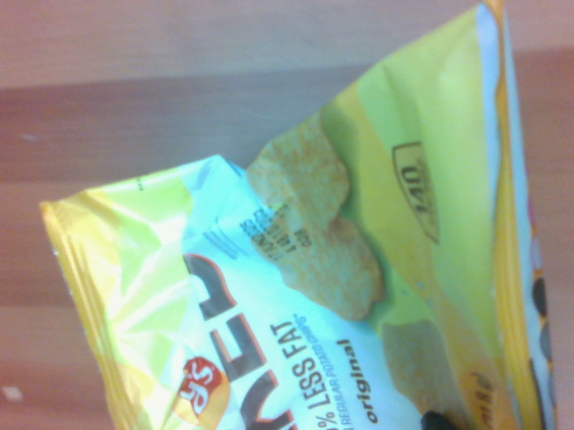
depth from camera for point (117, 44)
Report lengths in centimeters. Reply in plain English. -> I'd say 28.3 cm.
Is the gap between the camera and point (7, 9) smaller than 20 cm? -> No.
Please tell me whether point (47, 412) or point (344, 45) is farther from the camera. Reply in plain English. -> Point (47, 412) is farther.
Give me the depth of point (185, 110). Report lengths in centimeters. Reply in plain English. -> 28.0 cm, roughly.
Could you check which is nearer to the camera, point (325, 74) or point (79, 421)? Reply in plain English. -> Point (325, 74), I think.
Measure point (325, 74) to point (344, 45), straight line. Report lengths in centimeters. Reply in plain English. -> Best guess: 1.4 cm.
